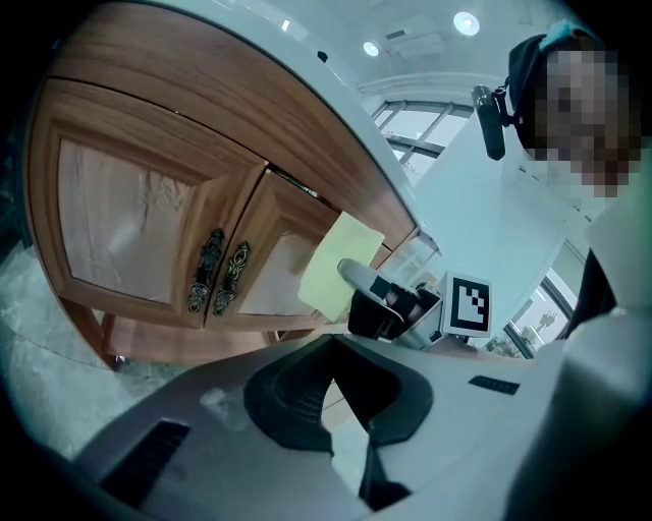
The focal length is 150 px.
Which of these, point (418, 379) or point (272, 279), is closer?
point (418, 379)

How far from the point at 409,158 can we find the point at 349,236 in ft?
13.009

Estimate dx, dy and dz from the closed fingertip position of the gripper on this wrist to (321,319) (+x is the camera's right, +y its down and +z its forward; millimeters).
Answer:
(-27, 99, 270)

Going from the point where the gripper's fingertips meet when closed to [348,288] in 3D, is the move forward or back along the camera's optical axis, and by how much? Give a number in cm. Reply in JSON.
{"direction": "forward", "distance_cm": 9.6}

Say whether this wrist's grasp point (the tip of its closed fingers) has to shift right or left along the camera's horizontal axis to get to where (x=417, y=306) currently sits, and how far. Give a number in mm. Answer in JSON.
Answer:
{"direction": "right", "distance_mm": 87}

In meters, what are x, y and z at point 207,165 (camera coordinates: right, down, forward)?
(-0.100, -0.078, 0.095)

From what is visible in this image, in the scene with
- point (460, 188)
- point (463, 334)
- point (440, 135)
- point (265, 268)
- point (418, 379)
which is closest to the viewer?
point (418, 379)

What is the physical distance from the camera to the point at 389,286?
16.2cm

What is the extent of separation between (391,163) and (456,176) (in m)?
2.894

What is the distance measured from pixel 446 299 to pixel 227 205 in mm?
229

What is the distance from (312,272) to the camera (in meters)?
0.218

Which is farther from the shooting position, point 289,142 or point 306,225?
point 306,225

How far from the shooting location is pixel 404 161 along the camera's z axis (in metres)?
2.955

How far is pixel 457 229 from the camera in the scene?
1803 millimetres

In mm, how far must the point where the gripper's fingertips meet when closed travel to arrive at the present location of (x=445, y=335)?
107

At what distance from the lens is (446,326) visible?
0.118 metres

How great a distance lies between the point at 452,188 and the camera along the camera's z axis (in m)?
1.907

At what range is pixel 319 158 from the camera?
13.4 cm

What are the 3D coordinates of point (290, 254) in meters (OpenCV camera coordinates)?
(-0.052, -0.007, 0.209)

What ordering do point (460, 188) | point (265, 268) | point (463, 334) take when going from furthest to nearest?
1. point (460, 188)
2. point (265, 268)
3. point (463, 334)

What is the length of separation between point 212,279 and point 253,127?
168 mm

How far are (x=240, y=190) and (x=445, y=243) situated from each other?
2.501m

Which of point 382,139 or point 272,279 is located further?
point 272,279

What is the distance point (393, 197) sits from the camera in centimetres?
20.9

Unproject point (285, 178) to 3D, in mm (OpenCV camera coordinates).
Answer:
(-41, -78, 135)

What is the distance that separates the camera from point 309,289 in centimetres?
21.9

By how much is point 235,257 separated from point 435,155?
12.832ft
